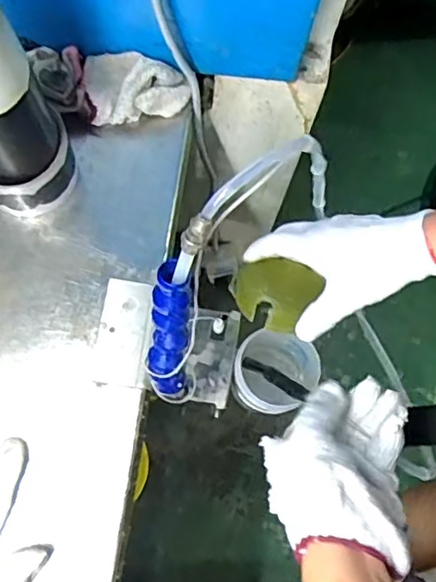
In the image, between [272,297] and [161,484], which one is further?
[161,484]

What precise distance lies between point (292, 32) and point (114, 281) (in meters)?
0.241

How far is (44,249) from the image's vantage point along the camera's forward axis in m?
0.490

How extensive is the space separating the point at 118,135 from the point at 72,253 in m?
0.119

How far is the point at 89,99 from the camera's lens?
1.625 feet

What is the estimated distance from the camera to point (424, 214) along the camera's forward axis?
1.446 feet

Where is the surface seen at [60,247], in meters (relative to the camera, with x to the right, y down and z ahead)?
(-0.133, -0.037, 0.491)

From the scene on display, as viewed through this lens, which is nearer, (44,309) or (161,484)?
(44,309)

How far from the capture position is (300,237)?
481 millimetres

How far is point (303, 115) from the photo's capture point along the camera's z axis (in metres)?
0.568

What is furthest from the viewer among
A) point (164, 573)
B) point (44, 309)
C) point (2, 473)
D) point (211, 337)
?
point (164, 573)

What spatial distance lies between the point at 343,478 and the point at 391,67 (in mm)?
1197

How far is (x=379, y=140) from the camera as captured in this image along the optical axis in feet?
4.124

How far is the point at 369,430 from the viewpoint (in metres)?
0.444

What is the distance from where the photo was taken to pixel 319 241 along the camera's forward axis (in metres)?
0.470

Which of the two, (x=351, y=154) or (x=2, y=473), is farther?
(x=351, y=154)

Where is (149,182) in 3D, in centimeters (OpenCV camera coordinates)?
(-6.0, -9.5, 51.6)

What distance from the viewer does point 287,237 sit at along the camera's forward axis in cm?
48.7

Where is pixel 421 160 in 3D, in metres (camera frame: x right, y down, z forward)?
(0.434, -0.280, 1.296)

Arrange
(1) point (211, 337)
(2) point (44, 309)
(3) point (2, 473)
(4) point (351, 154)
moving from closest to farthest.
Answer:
1. (3) point (2, 473)
2. (2) point (44, 309)
3. (1) point (211, 337)
4. (4) point (351, 154)

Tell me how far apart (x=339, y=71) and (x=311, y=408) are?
1.104 meters

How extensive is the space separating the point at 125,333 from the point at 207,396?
4.02 inches

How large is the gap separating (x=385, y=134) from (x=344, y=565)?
1086 millimetres
